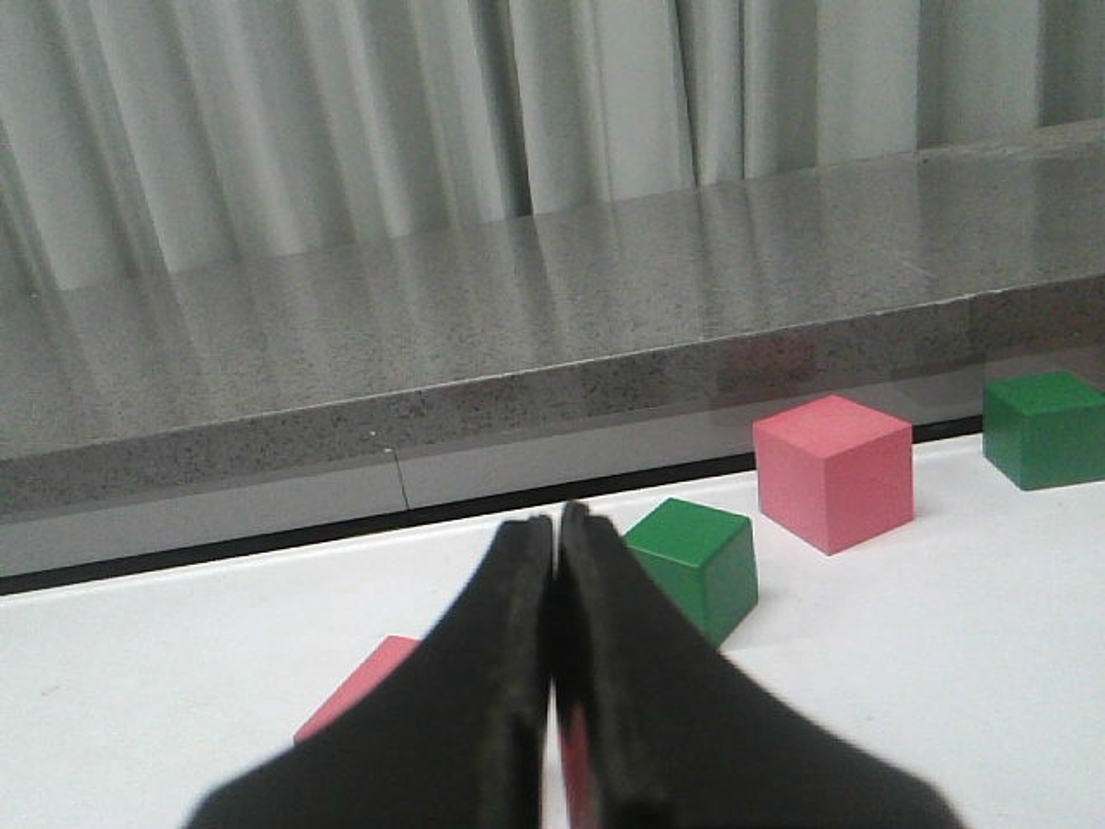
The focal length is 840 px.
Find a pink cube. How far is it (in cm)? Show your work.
Position in the image: (834, 458)
Edge pixels: (759, 481), (910, 466)
Apparent size = √((910 − 759)² + (481 − 466)²) = 152 px
Physical size ≈ 8.2 cm
Depth = focal length × physical size / apparent size = 840 × 8.2 / 152 = 45.3 cm
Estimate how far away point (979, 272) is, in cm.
56.2
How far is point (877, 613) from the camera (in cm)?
41.3
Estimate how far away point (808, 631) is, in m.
0.409
